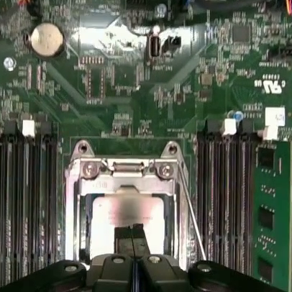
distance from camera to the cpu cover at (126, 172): 171 mm.
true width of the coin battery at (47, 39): 20 mm.
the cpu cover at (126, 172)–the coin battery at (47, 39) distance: 93 mm.
